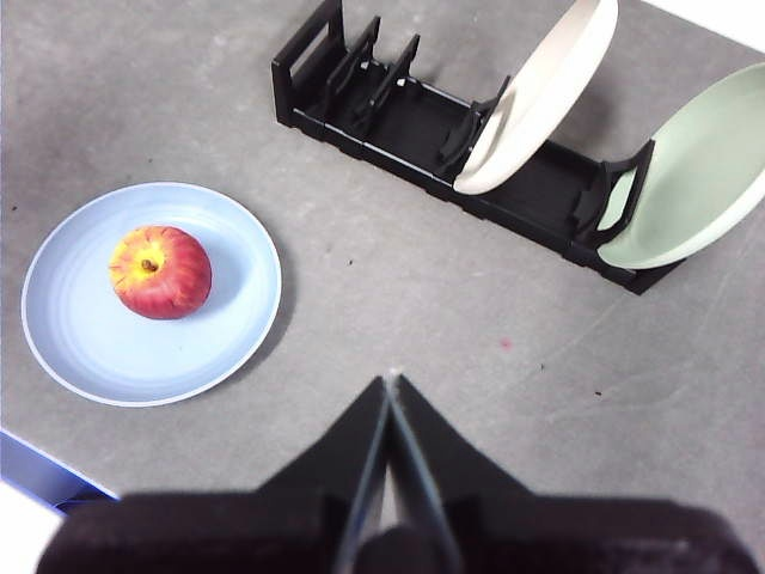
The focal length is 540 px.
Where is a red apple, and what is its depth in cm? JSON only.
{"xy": [163, 272], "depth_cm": 40.4}
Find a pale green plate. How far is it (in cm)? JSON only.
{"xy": [707, 173], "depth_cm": 46.1}
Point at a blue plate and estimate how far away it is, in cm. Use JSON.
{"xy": [85, 335], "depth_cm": 44.6}
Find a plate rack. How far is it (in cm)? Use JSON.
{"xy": [407, 118], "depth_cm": 57.6}
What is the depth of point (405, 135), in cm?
56.6
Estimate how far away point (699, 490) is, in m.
0.458
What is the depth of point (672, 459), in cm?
46.6
